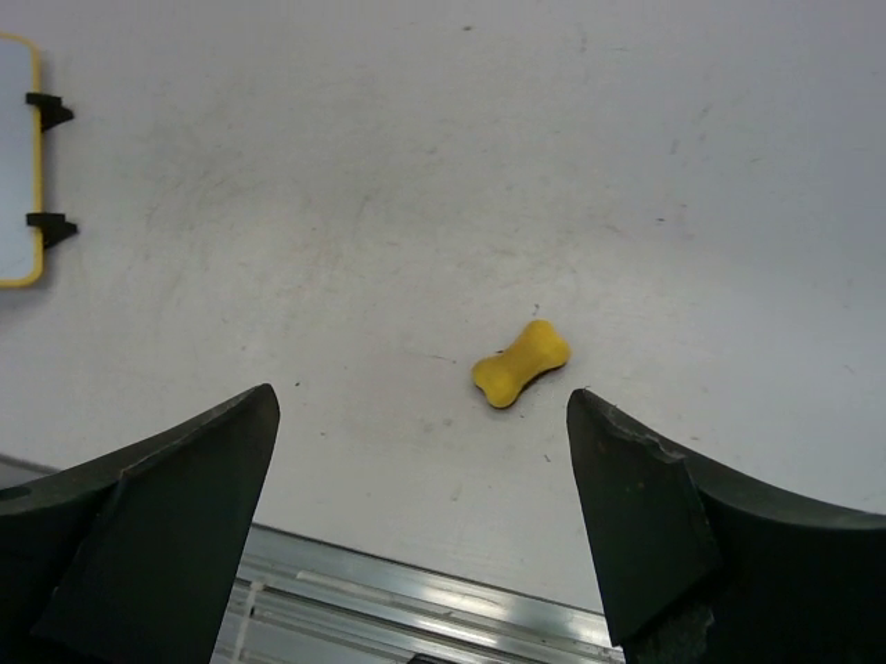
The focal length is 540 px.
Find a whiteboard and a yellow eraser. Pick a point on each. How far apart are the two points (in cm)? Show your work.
Whiteboard: at (14, 179), depth ≈ 52.1 cm
Yellow eraser: at (540, 352), depth ≈ 40.5 cm
Gap in the image plane ≈ 51.6 cm
Depth gap = 52.1 - 40.5 = 11.6 cm
Distance = √(gap in the image plane² + depth gap²) = √(51.6² + 11.6²) = 52.9 cm
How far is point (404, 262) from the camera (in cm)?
46.5
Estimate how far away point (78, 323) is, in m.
0.51
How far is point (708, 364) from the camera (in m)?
0.40
